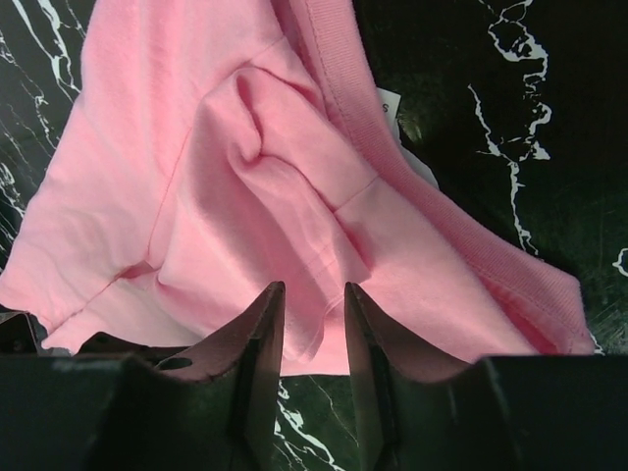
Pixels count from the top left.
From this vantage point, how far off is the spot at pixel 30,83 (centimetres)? About 25.4 centimetres.
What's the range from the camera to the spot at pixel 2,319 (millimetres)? Somewhere near 246 millimetres.
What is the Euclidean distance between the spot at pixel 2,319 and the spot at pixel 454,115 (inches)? About 11.5 inches apart.
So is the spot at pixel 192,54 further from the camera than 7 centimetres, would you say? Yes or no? yes
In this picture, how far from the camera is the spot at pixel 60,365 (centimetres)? It's roughly 3.4 centimetres from the lens.
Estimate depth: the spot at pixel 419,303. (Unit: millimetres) Maybe 164 millimetres.
